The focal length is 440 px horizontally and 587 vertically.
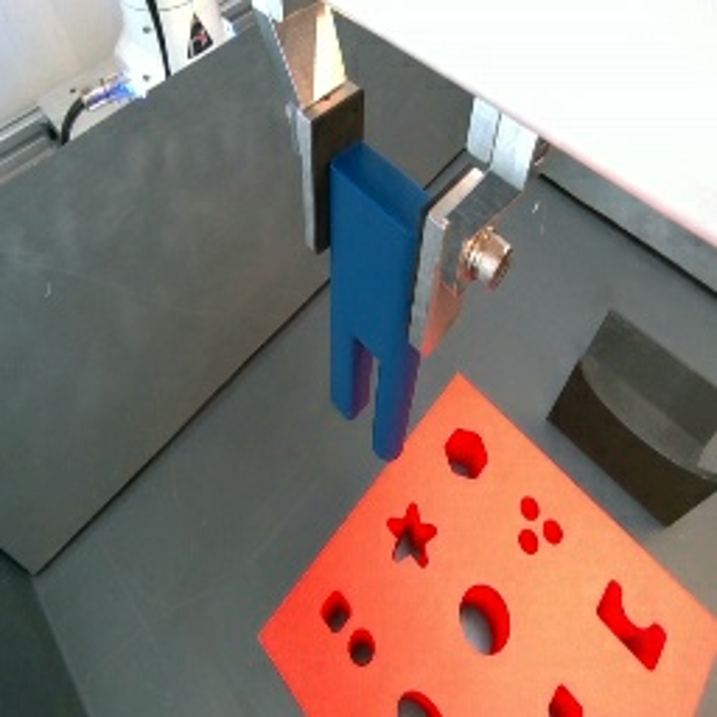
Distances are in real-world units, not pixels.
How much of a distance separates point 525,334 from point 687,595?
22.3 cm

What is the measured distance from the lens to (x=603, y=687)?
0.29 m

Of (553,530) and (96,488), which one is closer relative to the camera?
(553,530)

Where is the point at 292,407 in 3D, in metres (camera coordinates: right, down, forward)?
(-0.057, 0.034, 0.436)

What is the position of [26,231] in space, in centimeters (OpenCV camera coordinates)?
(-26.2, -7.9, 35.2)

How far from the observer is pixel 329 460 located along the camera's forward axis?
411mm

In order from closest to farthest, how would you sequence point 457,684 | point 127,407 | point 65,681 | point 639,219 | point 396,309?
point 396,309, point 457,684, point 65,681, point 127,407, point 639,219

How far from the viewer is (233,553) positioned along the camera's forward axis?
0.38 metres

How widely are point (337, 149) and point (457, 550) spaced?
0.840 ft

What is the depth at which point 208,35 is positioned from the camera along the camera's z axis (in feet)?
2.28

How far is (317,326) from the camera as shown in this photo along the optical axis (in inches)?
18.85

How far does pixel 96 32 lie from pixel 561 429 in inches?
35.28

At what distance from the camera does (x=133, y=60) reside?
0.68 meters

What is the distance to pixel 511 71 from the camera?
0.234 feet

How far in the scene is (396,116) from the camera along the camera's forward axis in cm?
53.1

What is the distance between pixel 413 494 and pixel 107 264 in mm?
300

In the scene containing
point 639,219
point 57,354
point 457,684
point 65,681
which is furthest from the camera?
point 639,219

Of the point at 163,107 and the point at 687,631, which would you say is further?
the point at 163,107

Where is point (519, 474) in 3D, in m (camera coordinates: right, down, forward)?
(0.136, 0.068, 0.350)

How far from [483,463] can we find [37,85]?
0.85 m

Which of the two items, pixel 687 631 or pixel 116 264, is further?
pixel 116 264

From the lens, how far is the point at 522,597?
0.31m

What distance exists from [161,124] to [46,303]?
154mm
